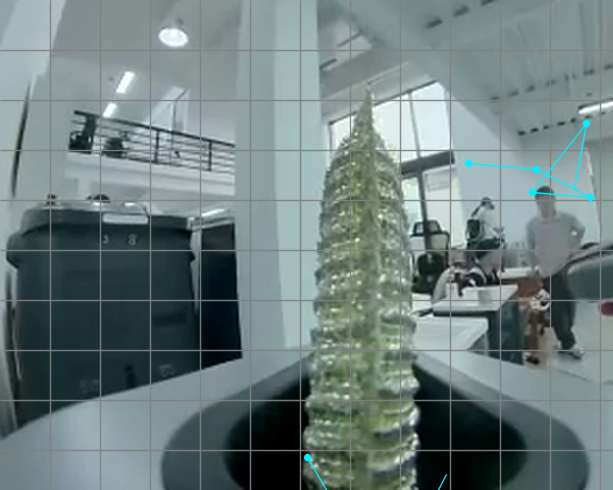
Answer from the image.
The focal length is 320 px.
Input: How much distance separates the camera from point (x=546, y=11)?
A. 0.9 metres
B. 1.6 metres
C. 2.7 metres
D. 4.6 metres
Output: B.
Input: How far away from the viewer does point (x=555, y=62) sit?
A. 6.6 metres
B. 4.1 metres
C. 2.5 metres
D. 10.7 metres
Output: C.
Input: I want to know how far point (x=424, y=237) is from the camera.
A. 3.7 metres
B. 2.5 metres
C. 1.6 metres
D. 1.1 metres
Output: A.
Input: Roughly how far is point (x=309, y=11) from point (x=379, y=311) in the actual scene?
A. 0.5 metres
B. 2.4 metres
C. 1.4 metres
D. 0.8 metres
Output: C.
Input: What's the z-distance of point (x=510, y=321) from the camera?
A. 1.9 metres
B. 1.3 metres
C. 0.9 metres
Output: A.
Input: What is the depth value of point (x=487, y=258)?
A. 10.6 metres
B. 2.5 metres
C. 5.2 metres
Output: B.
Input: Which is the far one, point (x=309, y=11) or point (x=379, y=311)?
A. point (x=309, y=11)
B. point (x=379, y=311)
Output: A.
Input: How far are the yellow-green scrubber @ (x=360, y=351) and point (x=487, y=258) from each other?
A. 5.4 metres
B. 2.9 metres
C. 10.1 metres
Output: B.
